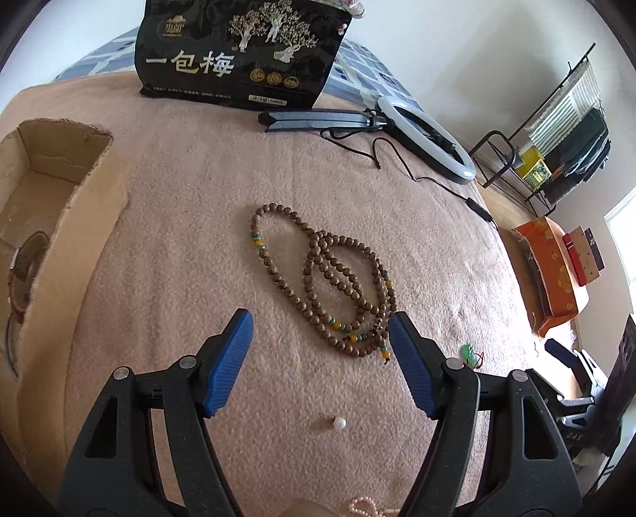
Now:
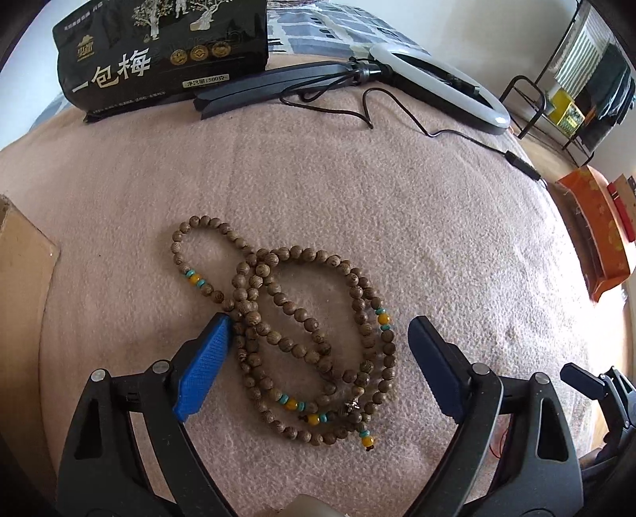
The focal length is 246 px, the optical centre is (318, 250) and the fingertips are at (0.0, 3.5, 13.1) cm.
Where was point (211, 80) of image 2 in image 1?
[272, 101]
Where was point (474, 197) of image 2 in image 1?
[440, 226]
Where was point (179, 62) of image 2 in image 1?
[256, 79]
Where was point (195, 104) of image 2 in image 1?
[260, 117]
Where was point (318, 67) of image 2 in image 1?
[347, 114]
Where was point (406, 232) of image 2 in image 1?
[398, 239]
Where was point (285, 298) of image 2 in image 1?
[337, 261]
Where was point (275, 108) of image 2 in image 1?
[316, 139]
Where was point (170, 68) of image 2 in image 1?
[245, 80]
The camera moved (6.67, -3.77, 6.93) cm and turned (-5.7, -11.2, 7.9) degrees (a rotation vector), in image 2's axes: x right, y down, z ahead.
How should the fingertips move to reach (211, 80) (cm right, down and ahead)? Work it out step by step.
Match in image 1: (272, 101)
Lens distortion: too large to triangulate
Estimated depth ≈ 17.1 cm
Right of the camera ≈ -10.0 cm
Down from the camera ≈ -15.9 cm
From the fingertips = (right, down, depth) - fingertips = (-10.0, -15.9, 17.1) - (0.0, 3.5, 13.1) = (-10.0, -19.4, 4.0) cm
Would the fingertips close on that exact spot? no
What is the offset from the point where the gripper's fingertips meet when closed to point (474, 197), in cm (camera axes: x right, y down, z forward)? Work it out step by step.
Match in image 1: (440, 226)
Lens distortion: too large to triangulate
Estimated depth ≈ 17.9 cm
Right of the camera ≈ 13.6 cm
Down from the camera ≈ -4.6 cm
From the fingertips = (right, down, depth) - fingertips = (13.6, -4.6, 17.9) - (0.0, 3.5, 13.1) = (13.6, -8.1, 4.8) cm
Would the fingertips close on that exact spot? no
